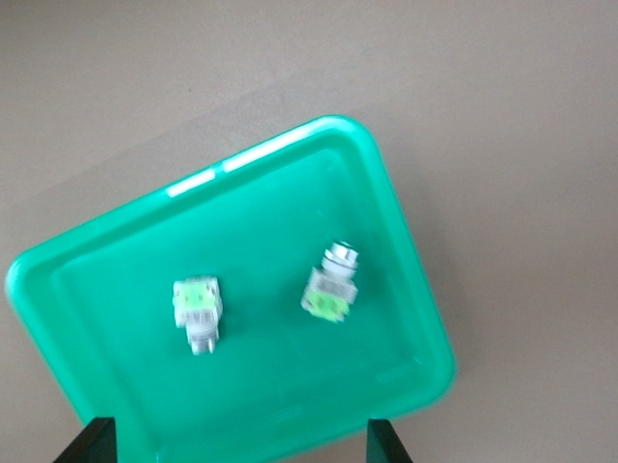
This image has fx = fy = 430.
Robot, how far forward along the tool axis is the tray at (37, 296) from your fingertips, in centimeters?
20.4 cm
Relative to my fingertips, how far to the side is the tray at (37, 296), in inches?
7.5 in to the left
